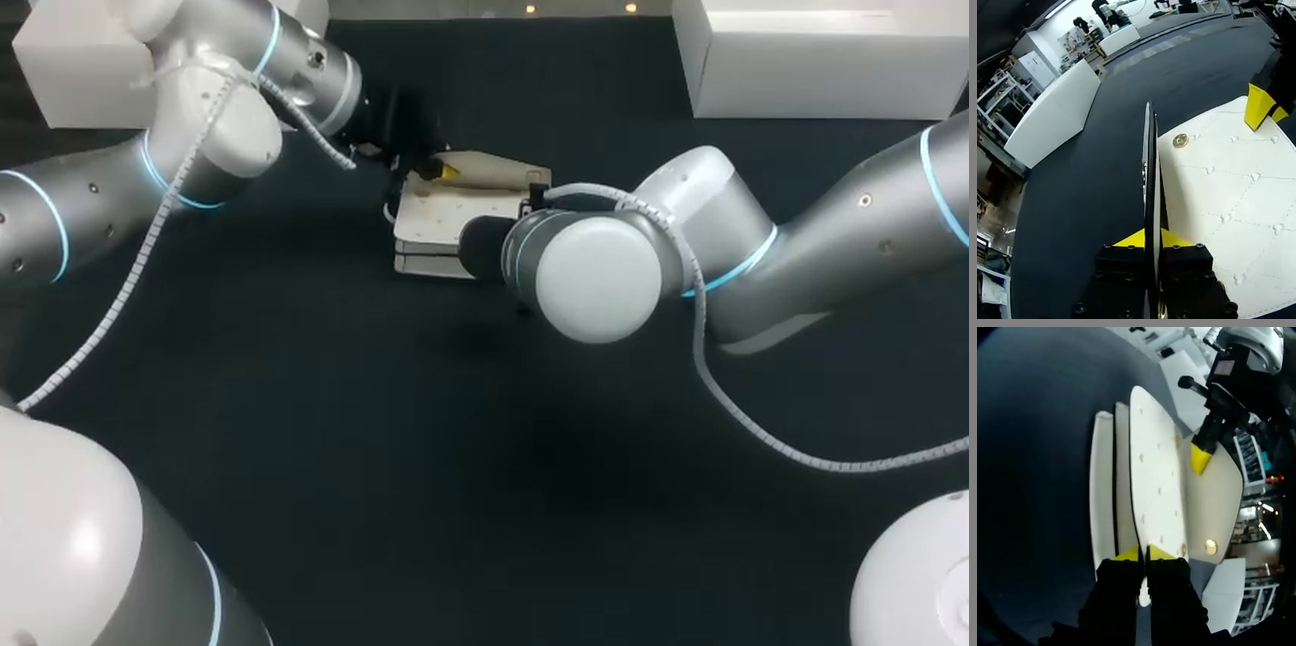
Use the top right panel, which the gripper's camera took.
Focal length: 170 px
### Is the quilted panel at (1250, 212) in excess of 0.05 meters from the lens? Yes or no?
Yes.

### Of the two, the point at (1097, 116) and the point at (1217, 172), which one is farther back?
point at (1097, 116)

### Which one is deeper in the image, the point at (1020, 219) or the point at (1187, 313)?
point at (1020, 219)

### the depth at the point at (1268, 229) (m)? Round it.
0.09

### what is distance of the point at (1217, 49) to the camera
Measure in m. Round it.
0.41

